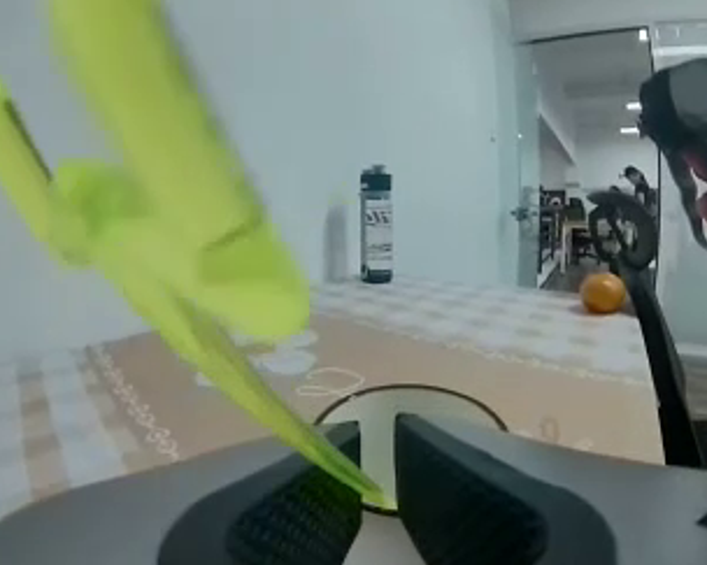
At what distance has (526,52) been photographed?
2128 mm

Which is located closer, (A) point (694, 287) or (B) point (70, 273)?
(B) point (70, 273)

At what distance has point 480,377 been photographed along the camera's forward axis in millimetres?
357

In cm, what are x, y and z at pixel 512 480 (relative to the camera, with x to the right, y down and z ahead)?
(3.3, 4.4, 6.7)

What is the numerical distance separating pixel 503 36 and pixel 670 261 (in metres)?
2.020

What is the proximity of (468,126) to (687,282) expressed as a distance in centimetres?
213.2

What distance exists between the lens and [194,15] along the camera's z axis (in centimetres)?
47.0

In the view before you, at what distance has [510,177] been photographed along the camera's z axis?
1.958 meters

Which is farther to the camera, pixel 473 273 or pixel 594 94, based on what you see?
pixel 594 94

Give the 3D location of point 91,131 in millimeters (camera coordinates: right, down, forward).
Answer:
(-369, -199, 404)

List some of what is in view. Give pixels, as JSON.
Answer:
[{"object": "star stick", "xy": [140, 112]}]

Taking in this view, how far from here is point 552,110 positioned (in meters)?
2.497

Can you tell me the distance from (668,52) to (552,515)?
3197 millimetres

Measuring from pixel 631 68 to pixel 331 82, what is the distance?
2.769m

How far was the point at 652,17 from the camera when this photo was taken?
158.5 centimetres

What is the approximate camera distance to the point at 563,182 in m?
2.644

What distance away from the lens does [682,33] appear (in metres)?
1.505

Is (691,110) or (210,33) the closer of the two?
(691,110)
